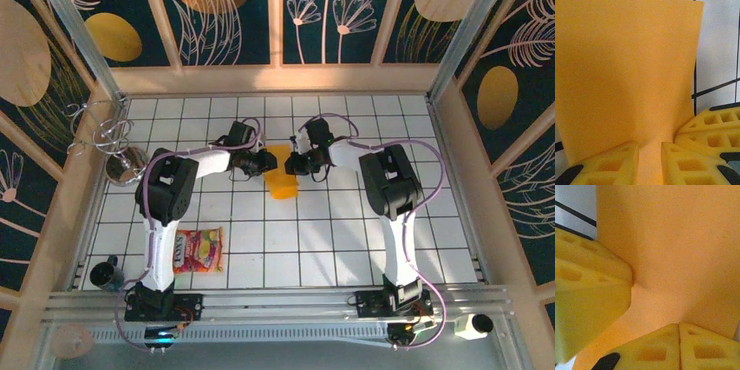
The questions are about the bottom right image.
Q1. vertical gripper-frame offset to the paper near (685,220)? Tell me briefly.
A1. Target offset 2 inches up.

Q2. How far into the scene is the paper near (685,220), counting from the camera? Tell me briefly.
A2. It's about 3 inches away.

